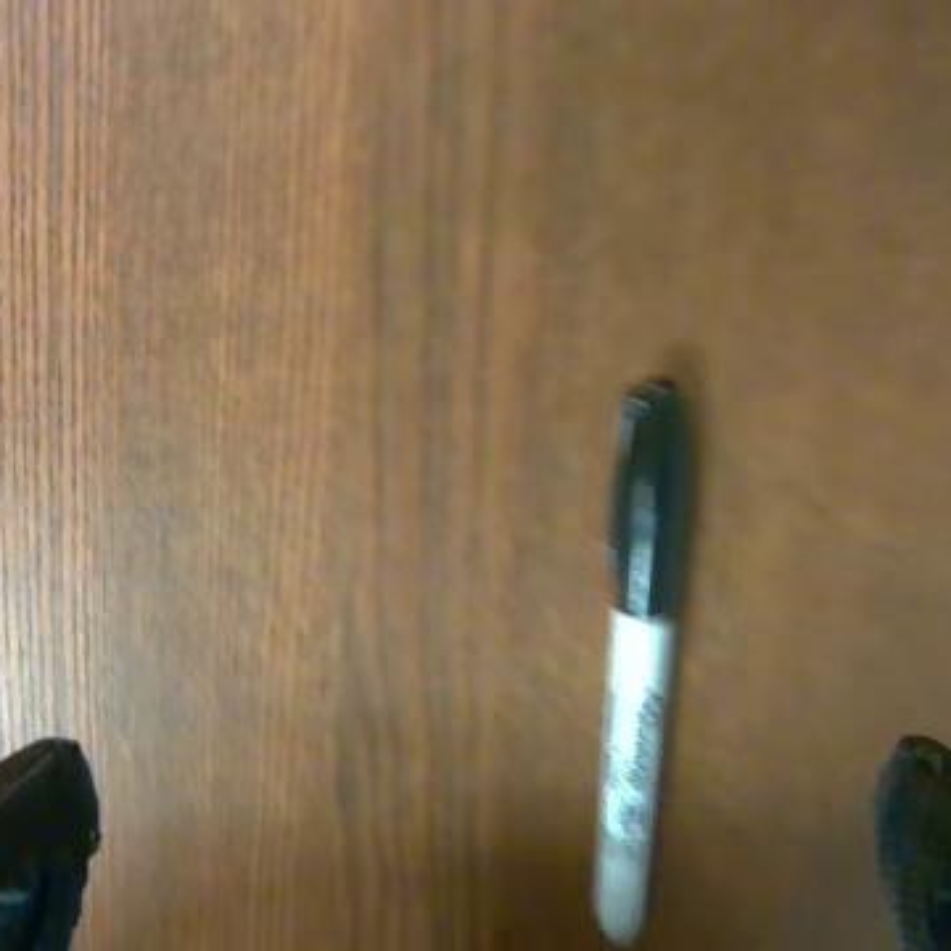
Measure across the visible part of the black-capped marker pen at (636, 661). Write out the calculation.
Actual size ≈ 1.4 cm
Edge pixels: (607, 660), (671, 663)
Size in the image = √((671 − 607)² + (663 − 660)²) = 64 px
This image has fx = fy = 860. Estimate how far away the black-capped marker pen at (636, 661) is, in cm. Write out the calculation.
Distance from the camera = focal length × actual size ÷ size in the image = 860 × 1.4 ÷ 64 = 18.8 cm
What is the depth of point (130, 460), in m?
0.178
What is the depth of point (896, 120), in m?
0.178
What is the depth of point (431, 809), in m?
0.205
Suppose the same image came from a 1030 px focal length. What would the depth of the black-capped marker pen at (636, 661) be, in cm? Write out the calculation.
Distance from the camera = focal length × actual size ÷ size in the image = 1030 × 1.4 ÷ 64 = 22.5 cm
